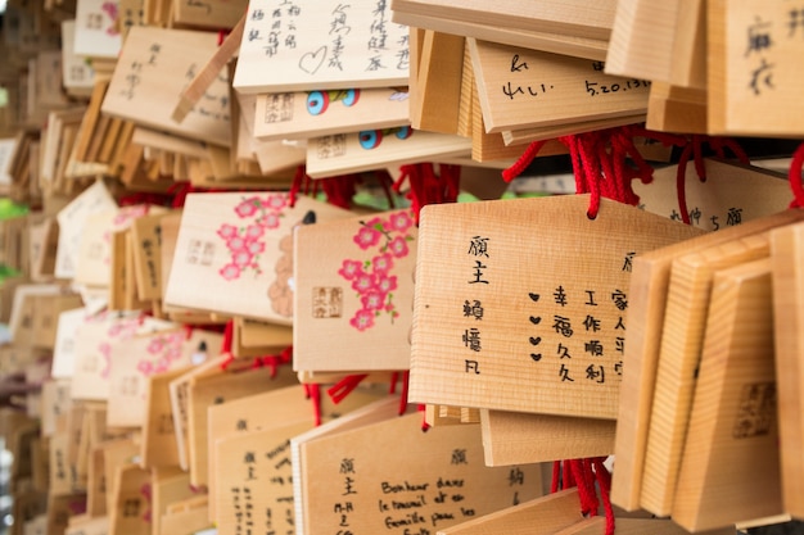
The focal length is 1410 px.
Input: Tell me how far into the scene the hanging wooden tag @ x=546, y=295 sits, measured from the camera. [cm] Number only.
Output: 61
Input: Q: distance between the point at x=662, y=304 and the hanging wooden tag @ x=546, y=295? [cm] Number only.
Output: 9
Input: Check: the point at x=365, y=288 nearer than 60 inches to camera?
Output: yep
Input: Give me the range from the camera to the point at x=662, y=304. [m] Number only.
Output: 0.53
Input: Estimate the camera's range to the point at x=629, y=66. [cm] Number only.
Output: 52
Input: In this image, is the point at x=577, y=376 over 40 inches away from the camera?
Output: nope
